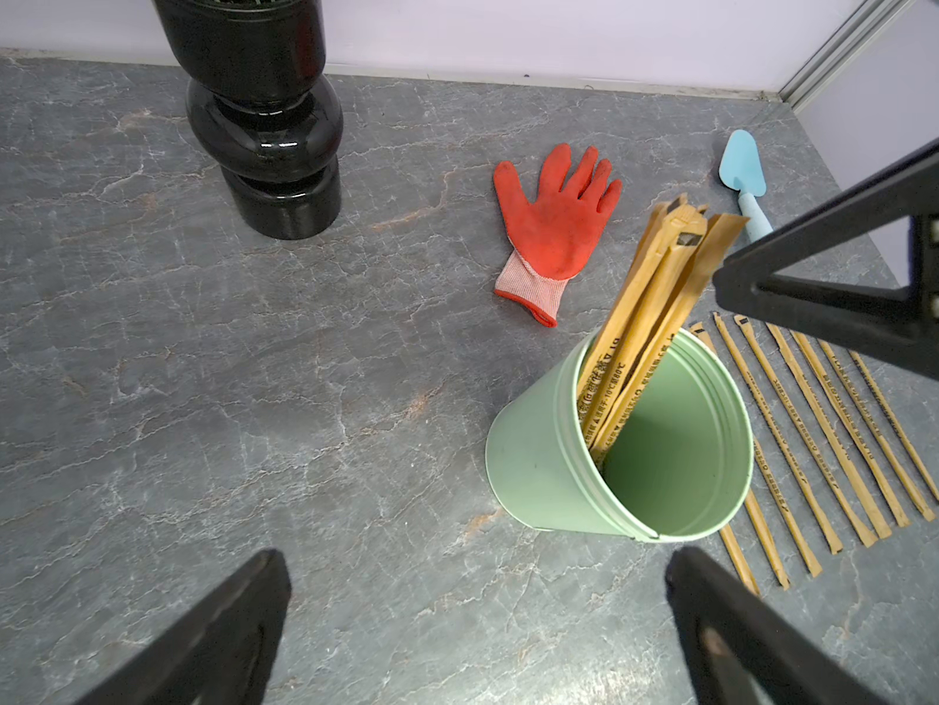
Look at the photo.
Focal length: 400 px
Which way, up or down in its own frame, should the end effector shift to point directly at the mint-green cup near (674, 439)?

The gripper should go down.

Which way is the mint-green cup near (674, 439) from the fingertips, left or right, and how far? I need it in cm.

13.1 centimeters right, approximately.

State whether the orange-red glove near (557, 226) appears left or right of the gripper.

The answer is right.

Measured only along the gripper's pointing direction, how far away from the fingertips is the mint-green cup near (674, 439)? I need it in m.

0.139 meters along the approach axis.

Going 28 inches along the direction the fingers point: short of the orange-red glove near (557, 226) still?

Nope.

